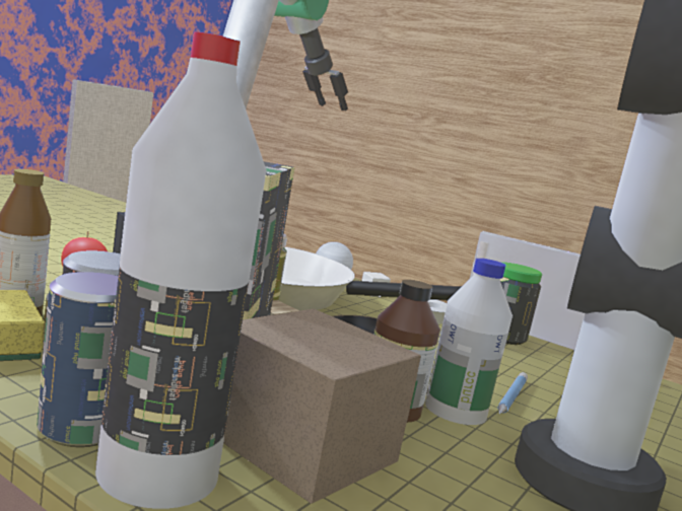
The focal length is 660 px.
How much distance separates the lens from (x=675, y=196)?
0.475m

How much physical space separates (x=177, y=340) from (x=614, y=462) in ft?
1.219

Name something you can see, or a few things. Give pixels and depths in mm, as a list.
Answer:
- bottle [182,288]: 408 mm
- can [76,358]: 471 mm

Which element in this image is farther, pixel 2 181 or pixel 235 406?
pixel 2 181

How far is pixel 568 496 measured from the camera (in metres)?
0.541

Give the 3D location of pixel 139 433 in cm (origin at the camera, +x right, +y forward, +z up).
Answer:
(-13.2, 42.8, -11.7)

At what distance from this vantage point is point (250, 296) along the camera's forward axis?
615mm

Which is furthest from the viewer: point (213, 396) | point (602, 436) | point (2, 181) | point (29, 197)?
point (2, 181)

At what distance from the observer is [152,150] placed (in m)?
0.398

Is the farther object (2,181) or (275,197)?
(2,181)

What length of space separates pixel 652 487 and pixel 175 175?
0.442 m

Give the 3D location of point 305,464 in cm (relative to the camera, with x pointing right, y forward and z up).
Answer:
(-2.6, 48.2, -15.3)

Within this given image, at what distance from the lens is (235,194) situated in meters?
0.408

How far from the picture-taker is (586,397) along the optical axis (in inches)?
21.83

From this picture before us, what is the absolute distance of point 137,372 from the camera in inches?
16.56

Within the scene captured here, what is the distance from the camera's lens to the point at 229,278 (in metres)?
0.423

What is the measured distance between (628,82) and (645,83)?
10mm

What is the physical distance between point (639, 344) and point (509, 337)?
0.432 meters
